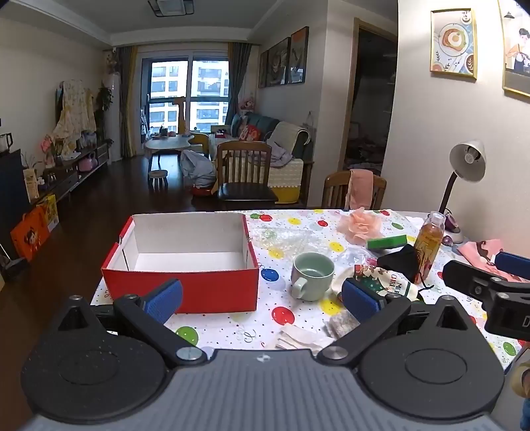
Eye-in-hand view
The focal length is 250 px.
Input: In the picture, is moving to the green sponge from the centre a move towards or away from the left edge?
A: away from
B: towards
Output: A
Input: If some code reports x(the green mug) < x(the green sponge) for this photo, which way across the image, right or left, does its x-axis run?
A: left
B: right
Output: B
